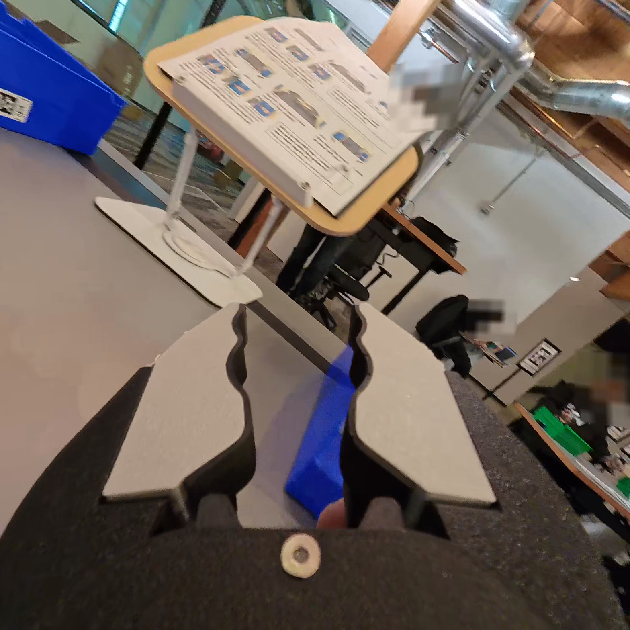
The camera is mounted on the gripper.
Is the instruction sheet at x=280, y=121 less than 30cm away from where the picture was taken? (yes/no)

no

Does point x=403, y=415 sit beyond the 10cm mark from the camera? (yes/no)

no

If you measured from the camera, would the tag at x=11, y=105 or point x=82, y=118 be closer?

the tag at x=11, y=105

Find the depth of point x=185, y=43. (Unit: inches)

approx. 17.2in

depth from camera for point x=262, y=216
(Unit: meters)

approx. 2.786m

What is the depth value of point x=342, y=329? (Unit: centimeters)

approx. 363.1cm

